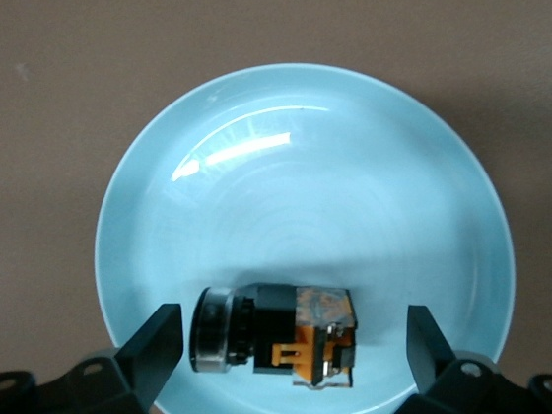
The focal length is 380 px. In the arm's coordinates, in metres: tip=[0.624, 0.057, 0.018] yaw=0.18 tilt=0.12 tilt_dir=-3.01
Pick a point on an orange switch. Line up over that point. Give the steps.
Orange switch: at (286, 336)
Going straight down, the gripper lands at: (294, 326)
Offset right in the picture ≈ -0.001 m
Offset up in the picture ≈ 0.002 m
Picture right, in the arm's axes = (cos(yaw), sin(yaw)) = (cos(0.18), sin(0.18)) = (0.984, 0.179)
Picture up, in the arm's axes = (-sin(yaw), cos(yaw)) = (-0.179, 0.984)
Move = offset right * picture right + offset up * picture up = -0.001 * (0.984, 0.179) + 0.002 * (-0.179, 0.984) = (-0.001, 0.002) m
Target = tip + move = (0.624, 0.057) + (-0.001, 0.002) = (0.623, 0.059) m
Distance to move = sqrt((-0.001)^2 + 0.002^2) = 0.002 m
Lined up to begin with (within 0.02 m)? 0.002 < 0.02, so yes
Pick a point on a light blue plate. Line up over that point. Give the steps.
Light blue plate: at (296, 159)
Going straight down, the gripper lands at: (294, 326)
Offset right in the picture ≈ 0.000 m
Offset up in the picture ≈ 0.071 m
Picture right, in the arm's axes = (cos(yaw), sin(yaw)) = (cos(0.18), sin(0.18)) = (0.984, 0.179)
Picture up, in the arm's axes = (-sin(yaw), cos(yaw)) = (-0.179, 0.984)
Move = offset right * picture right + offset up * picture up = 0.000 * (0.984, 0.179) + 0.071 * (-0.179, 0.984) = (-0.013, 0.070) m
Target = tip + move = (0.624, 0.057) + (-0.013, 0.070) = (0.611, 0.127) m
Distance to move = sqrt((-0.013)^2 + 0.070^2) = 0.071 m
Lined up to begin with (within 0.02 m)? 0.071 >= 0.02, so no
